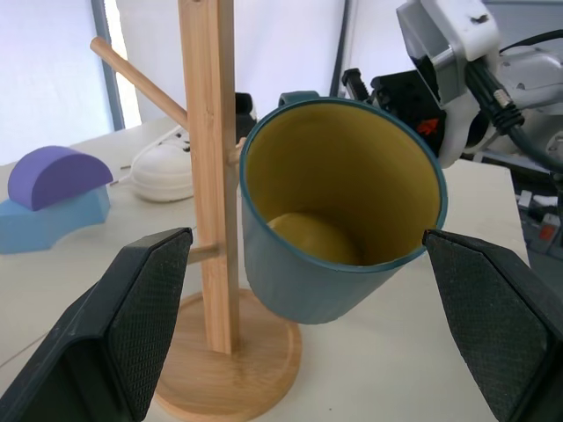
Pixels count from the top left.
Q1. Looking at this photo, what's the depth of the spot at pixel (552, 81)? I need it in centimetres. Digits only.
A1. 21.4

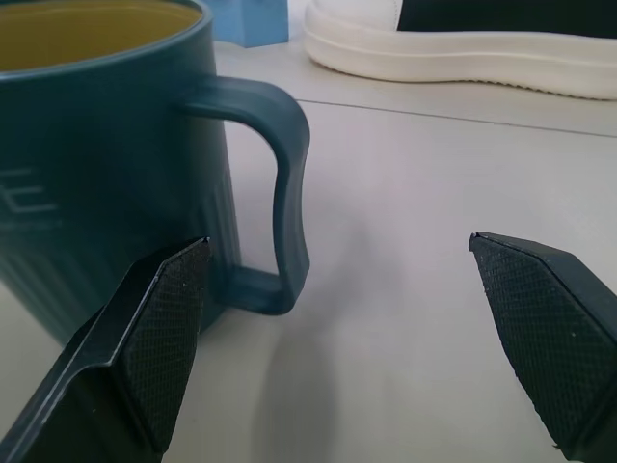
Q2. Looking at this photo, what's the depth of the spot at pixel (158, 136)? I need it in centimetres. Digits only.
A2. 8.0

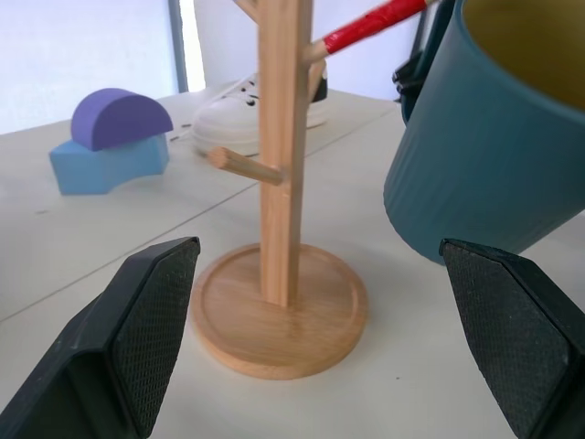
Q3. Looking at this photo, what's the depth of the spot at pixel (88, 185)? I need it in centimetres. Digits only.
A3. 41.1

